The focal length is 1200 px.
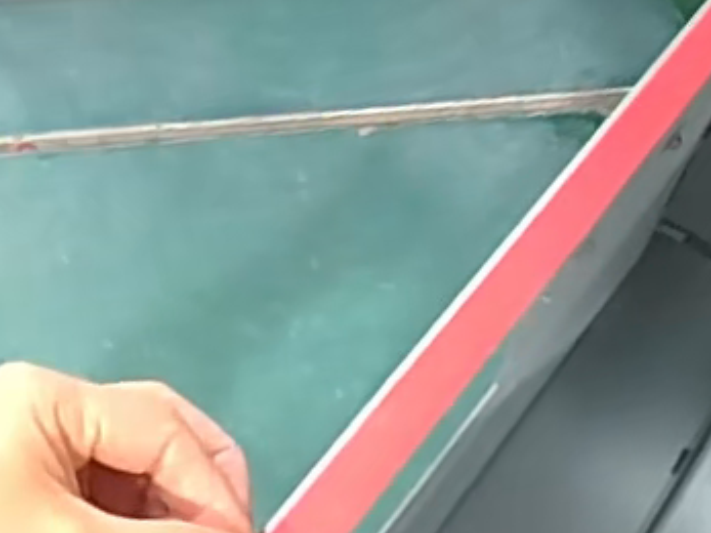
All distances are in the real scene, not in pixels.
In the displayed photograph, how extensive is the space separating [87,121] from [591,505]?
0.441 meters

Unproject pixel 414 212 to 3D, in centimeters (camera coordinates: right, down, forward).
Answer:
(3.9, -3.6, 80.8)

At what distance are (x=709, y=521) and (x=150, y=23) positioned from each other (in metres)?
0.525

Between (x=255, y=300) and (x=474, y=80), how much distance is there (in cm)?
27.2

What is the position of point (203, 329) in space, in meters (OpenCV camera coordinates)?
(-0.092, 0.038, 0.726)

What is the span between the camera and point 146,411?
0.925 feet

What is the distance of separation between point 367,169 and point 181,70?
165mm

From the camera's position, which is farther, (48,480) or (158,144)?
(158,144)

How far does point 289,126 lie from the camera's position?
850 mm

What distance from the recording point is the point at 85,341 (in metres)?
0.703

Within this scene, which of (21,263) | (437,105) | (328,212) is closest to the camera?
(21,263)

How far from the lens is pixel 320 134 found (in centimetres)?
85.0

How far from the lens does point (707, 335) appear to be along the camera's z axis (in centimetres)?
83.5

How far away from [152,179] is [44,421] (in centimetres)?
53.6

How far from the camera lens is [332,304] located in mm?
755

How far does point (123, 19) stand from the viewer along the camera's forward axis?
901 mm

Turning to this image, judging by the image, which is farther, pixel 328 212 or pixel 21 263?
pixel 328 212

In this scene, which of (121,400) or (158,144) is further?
(158,144)

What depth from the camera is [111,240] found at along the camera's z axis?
75.3 cm

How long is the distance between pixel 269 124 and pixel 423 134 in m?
0.110

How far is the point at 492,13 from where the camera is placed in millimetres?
960

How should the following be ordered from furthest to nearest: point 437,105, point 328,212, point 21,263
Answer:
point 437,105
point 328,212
point 21,263

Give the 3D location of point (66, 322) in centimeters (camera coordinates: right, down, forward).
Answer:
(-17.3, 3.4, 70.9)
